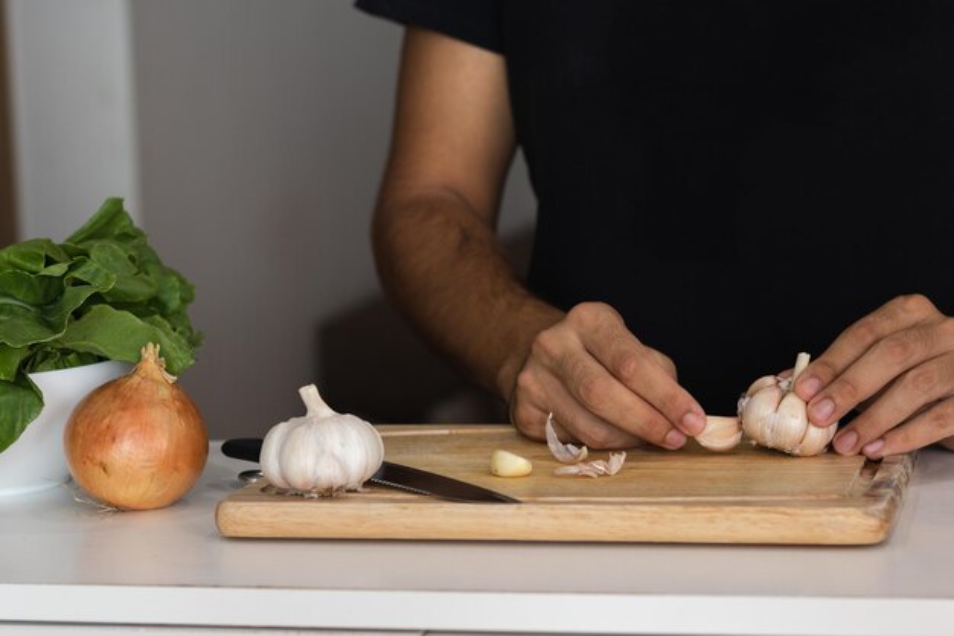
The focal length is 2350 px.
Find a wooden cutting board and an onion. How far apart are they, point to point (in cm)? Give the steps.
Wooden cutting board: at (593, 505), depth ~ 116.7 cm
Onion: at (137, 438), depth ~ 122.0 cm
Difference in the image plane ~ 23.6 cm
Depth difference = 122.0 - 116.7 = 5.3 cm
Total distance = sqrt(difference in the image plane**2 + depth difference**2) = sqrt(23.6**2 + 5.3**2) = 24.2 cm
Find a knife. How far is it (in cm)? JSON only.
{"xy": [393, 478], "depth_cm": 123.6}
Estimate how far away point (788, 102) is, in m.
1.663
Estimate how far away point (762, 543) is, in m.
1.157
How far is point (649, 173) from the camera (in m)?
1.712
